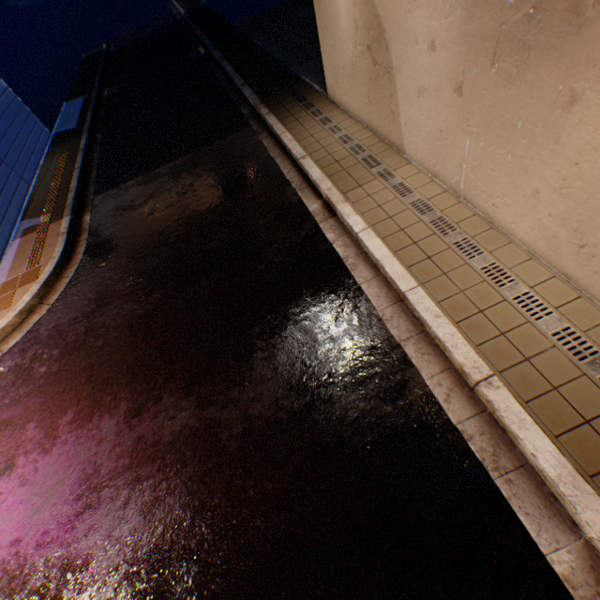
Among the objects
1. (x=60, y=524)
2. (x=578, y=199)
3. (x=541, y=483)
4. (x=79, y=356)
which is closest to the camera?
(x=541, y=483)

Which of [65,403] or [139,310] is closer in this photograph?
[65,403]

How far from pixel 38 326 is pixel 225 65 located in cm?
1141

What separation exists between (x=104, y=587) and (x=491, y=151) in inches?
263

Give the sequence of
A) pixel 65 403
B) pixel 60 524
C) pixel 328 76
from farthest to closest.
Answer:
pixel 328 76 > pixel 65 403 > pixel 60 524

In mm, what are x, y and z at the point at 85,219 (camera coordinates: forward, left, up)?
(7805, 5573, 2085)

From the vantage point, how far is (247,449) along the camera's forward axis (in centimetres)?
360

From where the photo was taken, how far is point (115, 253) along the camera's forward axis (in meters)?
6.62

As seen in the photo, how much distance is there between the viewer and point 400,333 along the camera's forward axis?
393cm

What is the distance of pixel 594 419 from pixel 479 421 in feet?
3.08

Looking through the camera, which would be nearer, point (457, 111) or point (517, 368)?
point (517, 368)

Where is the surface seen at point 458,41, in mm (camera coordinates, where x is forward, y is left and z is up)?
(3537, -1874, 3045)

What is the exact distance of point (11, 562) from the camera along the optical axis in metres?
3.54

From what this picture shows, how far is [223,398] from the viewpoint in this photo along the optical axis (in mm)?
4047

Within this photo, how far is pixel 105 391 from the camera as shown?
460 centimetres

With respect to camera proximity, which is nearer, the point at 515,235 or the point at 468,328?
the point at 468,328

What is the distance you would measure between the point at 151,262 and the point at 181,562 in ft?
16.2

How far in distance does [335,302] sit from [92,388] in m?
4.01

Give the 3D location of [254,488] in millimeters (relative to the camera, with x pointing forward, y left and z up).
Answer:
(3348, 507, -2108)

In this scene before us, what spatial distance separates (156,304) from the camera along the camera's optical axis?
17.7 ft

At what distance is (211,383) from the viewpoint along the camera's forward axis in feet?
13.8

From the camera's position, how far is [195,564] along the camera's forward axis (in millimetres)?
3090

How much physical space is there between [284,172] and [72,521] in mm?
6823
